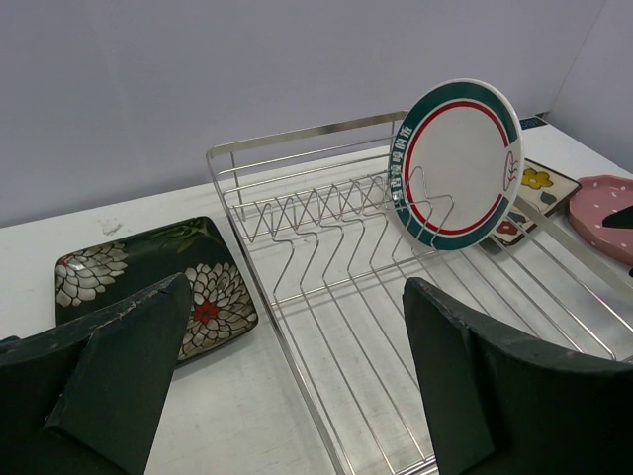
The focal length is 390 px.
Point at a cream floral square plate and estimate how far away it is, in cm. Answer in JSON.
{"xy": [546, 188], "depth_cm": 58.7}
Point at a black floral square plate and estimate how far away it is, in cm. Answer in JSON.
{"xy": [102, 274], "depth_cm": 46.0}
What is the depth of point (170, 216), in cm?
55.1
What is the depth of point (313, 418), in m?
0.360
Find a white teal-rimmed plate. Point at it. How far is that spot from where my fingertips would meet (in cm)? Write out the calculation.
Where the fingertips would meet: at (295, 285), depth ≈ 14.9 cm
White teal-rimmed plate: at (456, 158), depth ≈ 46.4 cm
Ahead = object depth - fingertip depth = 46.4 - 14.9 = 31.5 cm
Right of the fingertips ≈ 18.2 cm
Down from the fingertips ≈ -11.6 cm
Distance = √(ahead² + right² + down²) = √(31.5² + 18.2² + (-11.6)²) = 38.2 cm
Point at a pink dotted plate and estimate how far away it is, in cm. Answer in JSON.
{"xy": [603, 195], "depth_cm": 60.4}
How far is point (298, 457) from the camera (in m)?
0.341
